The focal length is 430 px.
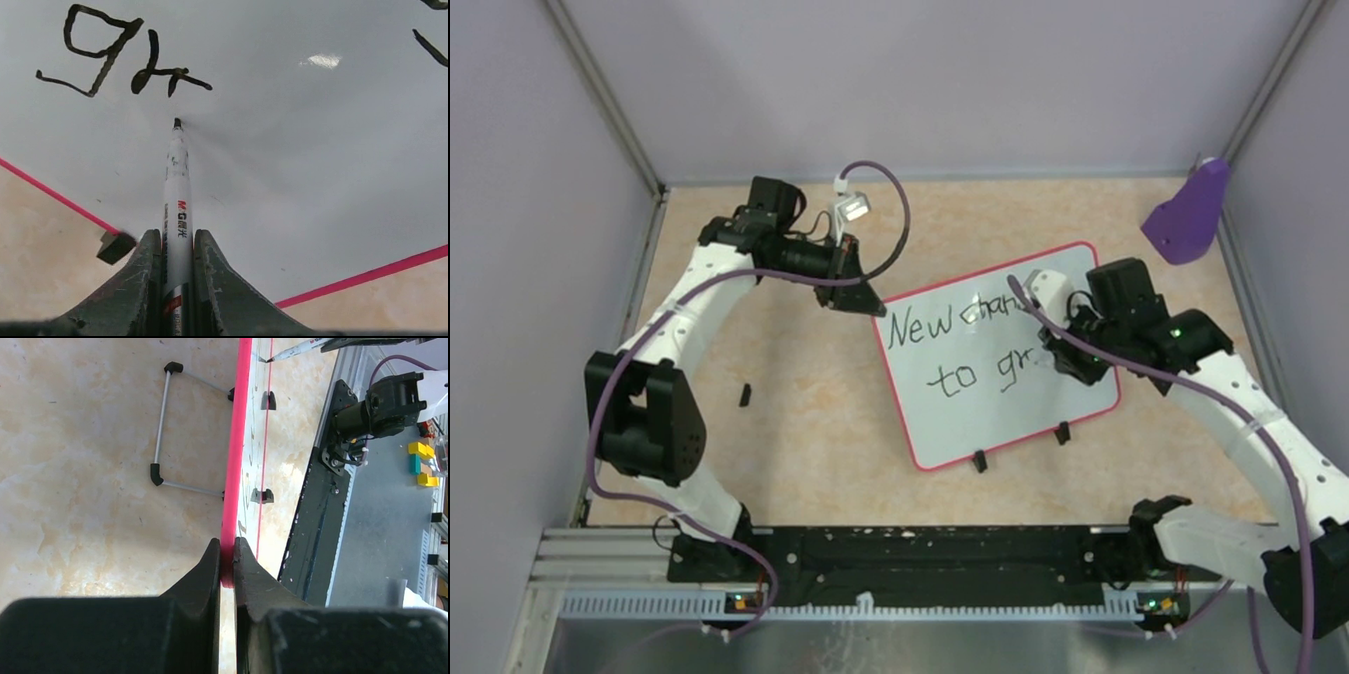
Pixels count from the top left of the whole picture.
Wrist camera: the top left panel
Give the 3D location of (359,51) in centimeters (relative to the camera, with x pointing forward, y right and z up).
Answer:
(13.8, 4.2, 3.6)

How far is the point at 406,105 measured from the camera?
0.483 feet

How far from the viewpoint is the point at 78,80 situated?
0.18 m

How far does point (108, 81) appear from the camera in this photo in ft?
0.58

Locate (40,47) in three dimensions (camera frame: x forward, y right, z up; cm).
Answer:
(17.5, -7.6, 5.0)

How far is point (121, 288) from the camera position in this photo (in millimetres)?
87

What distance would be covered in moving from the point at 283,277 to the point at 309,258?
0.03 meters

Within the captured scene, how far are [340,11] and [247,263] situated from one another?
157 mm

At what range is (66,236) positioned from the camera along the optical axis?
0.29 m

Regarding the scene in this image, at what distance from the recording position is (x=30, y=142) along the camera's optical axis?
0.742ft

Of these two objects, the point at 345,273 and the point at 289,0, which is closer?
the point at 289,0

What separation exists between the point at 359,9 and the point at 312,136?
0.05 metres

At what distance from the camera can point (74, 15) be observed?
159 mm

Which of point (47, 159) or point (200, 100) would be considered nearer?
point (200, 100)

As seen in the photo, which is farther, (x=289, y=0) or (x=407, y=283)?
(x=407, y=283)

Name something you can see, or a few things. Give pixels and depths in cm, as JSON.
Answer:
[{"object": "white marker", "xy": [176, 186], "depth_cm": 14.9}, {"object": "board", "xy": [329, 136], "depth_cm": 16.6}]

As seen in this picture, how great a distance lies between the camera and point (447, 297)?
1.198 ft
